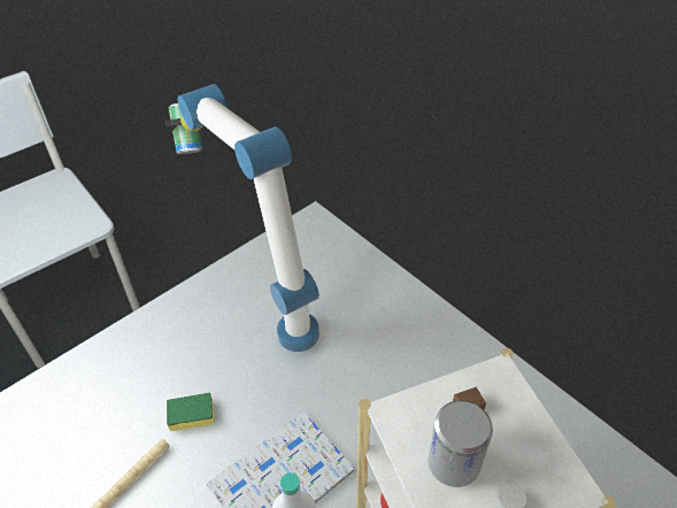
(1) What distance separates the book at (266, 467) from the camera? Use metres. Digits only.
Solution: 1.4
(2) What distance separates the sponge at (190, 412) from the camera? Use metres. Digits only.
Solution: 1.4
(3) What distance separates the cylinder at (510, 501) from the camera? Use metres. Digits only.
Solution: 0.9
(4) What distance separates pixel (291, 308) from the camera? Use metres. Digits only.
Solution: 1.4
